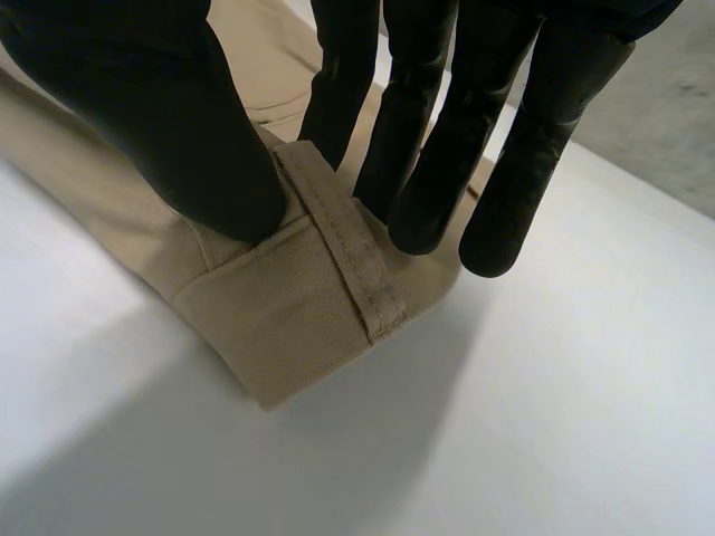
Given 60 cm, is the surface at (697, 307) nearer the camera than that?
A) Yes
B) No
A) Yes
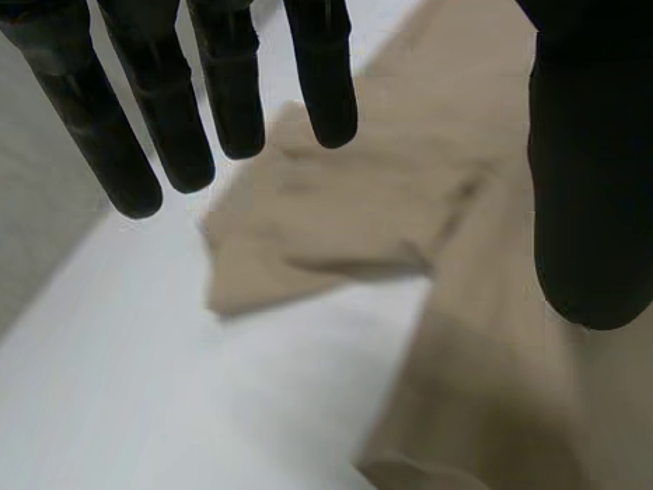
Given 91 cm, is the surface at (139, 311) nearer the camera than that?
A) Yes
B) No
A) Yes
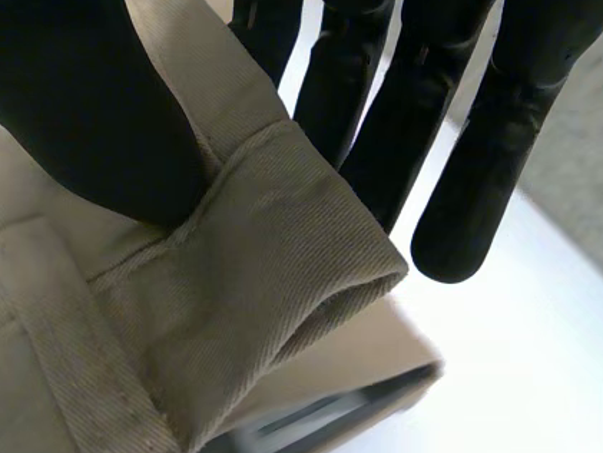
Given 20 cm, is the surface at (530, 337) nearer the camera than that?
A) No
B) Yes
A) No
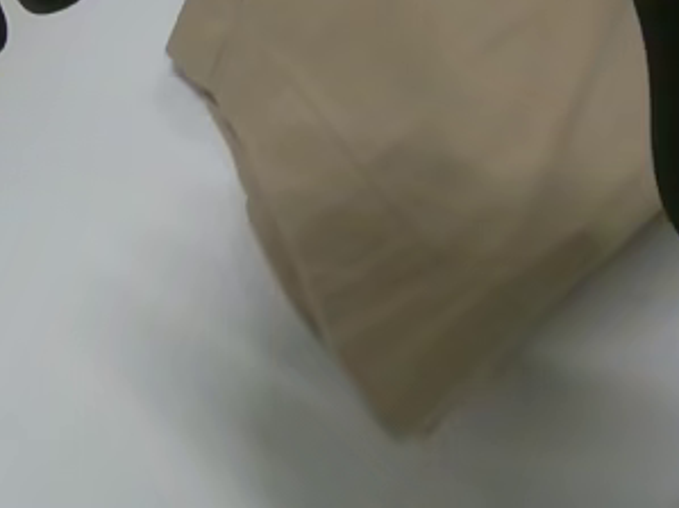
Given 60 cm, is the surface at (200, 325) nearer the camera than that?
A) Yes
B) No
A) Yes
